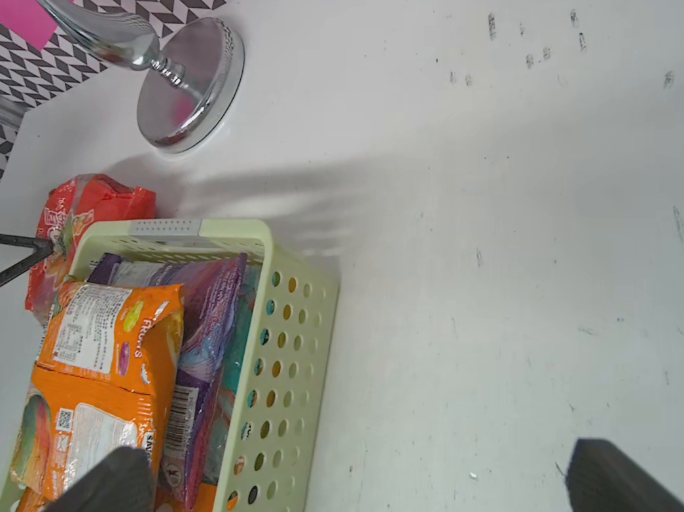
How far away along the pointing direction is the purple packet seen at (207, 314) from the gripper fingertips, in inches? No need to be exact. 6 inches
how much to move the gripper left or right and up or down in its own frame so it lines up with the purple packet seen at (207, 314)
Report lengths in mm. left: 78 millimetres / down: 102 millimetres
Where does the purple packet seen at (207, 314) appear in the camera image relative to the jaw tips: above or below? above
